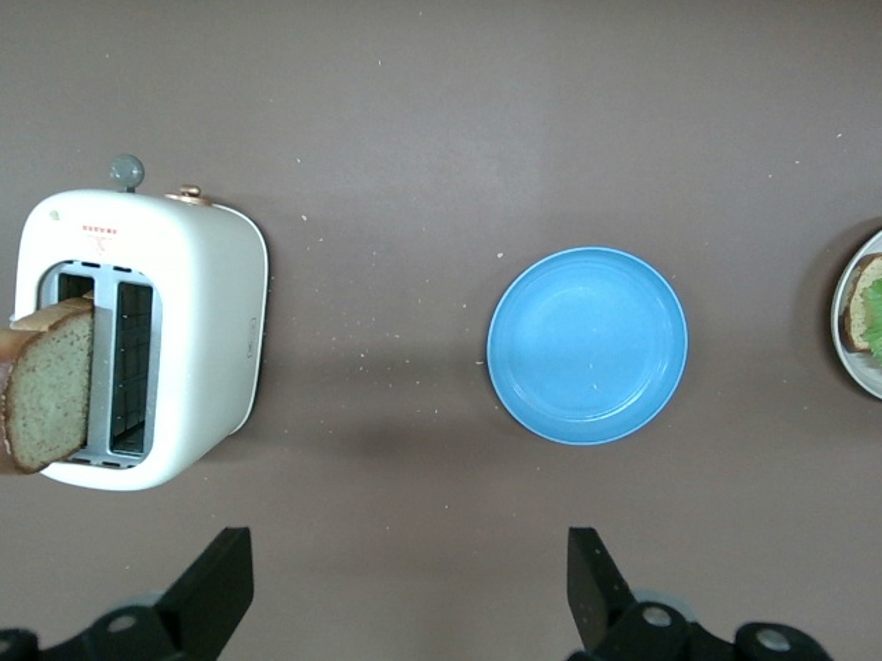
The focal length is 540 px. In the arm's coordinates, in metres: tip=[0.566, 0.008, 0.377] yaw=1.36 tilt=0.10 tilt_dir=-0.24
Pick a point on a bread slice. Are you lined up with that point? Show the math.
Bread slice: at (47, 344)
Spot straight below the gripper: (436, 328)
Offset right in the image: about -0.245 m
Offset up in the image: about 0.027 m (measured parallel to the ground, though from here the point appears below the landing spot)
Image right, in the arm's axes = (cos(yaw), sin(yaw)) = (cos(1.36), sin(1.36)) = (0.209, 0.978)
Image up, in the arm's axes = (-sin(yaw), cos(yaw)) = (-0.978, 0.209)
Move = offset right * image right + offset up * image up = -0.245 * (0.209, 0.978) + 0.027 * (-0.978, 0.209) = (-0.078, -0.234) m
Goal = tip + move = (0.566, 0.008) + (-0.078, -0.234) = (0.488, -0.226) m
Distance to move = sqrt((-0.078)^2 + (-0.234)^2) = 0.247 m
Lined up (within 0.02 m)? 0.247 >= 0.02, so no
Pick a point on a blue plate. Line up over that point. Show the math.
Blue plate: at (589, 338)
Spot straight below the gripper: (436, 328)
Offset right in the image: about 0.154 m
Offset up in the image: about -0.011 m
Image right, in the arm's axes = (cos(yaw), sin(yaw)) = (cos(1.36), sin(1.36)) = (0.209, 0.978)
Image up, in the arm's axes = (-sin(yaw), cos(yaw)) = (-0.978, 0.209)
Move = offset right * image right + offset up * image up = 0.154 * (0.209, 0.978) + (-0.011) * (-0.978, 0.209) = (0.043, 0.148) m
Goal = tip + move = (0.566, 0.008) + (0.043, 0.148) = (0.609, 0.156) m
Distance to move = sqrt(0.043^2 + 0.148^2) = 0.154 m
Lined up before moving (within 0.02 m)? 0.154 >= 0.02, so no
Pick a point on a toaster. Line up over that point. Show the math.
Toaster: at (172, 267)
Spot straight below the gripper: (436, 328)
Offset right in the image: about -0.181 m
Offset up in the image: about 0.074 m
Image right, in the arm's axes = (cos(yaw), sin(yaw)) = (cos(1.36), sin(1.36)) = (0.209, 0.978)
Image up, in the arm's axes = (-sin(yaw), cos(yaw)) = (-0.978, 0.209)
Move = offset right * image right + offset up * image up = -0.181 * (0.209, 0.978) + 0.074 * (-0.978, 0.209) = (-0.110, -0.162) m
Goal = tip + move = (0.566, 0.008) + (-0.110, -0.162) = (0.456, -0.154) m
Distance to move = sqrt((-0.110)^2 + (-0.162)^2) = 0.196 m
Lined up before moving (within 0.02 m)? 0.196 >= 0.02, so no
